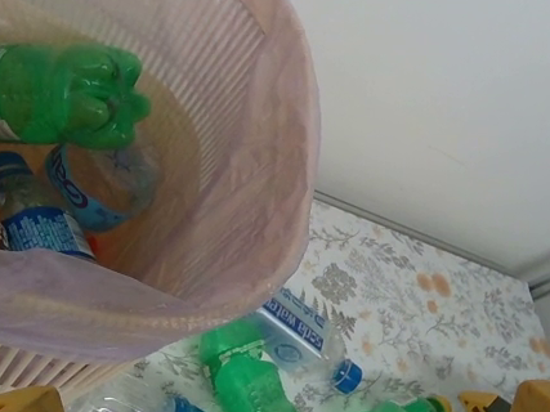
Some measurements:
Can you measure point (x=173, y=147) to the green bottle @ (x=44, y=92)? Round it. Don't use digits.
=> nine centimetres
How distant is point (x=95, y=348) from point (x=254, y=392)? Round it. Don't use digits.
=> thirty-one centimetres
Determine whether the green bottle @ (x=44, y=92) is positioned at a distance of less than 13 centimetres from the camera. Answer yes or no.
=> no
